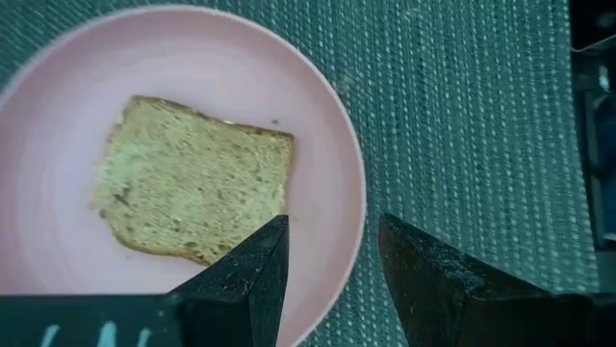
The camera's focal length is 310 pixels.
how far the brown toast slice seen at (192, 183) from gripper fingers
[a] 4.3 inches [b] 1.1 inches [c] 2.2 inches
[a] 4.3 inches

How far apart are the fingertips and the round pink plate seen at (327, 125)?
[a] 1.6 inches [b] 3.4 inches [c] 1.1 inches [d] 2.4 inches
[b] 3.4 inches

